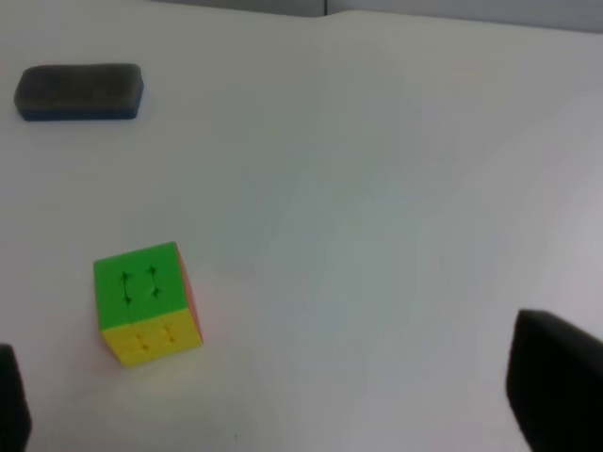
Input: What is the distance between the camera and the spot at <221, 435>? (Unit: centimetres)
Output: 36.1 centimetres or so.
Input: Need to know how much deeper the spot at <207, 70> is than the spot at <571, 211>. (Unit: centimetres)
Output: Roughly 11.5 centimetres.
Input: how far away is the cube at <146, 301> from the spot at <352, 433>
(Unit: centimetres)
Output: Around 15.1 centimetres, point to point.
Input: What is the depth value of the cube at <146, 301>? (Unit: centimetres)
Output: Close to 35.2 centimetres.
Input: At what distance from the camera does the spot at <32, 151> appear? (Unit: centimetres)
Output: 51.3 centimetres from the camera.
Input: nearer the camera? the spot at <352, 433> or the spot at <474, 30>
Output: The nearer one is the spot at <352, 433>.
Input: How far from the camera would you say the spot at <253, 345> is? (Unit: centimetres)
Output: 39.7 centimetres or so.
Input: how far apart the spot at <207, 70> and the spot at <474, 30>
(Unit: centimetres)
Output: It comes to 28.0 centimetres.
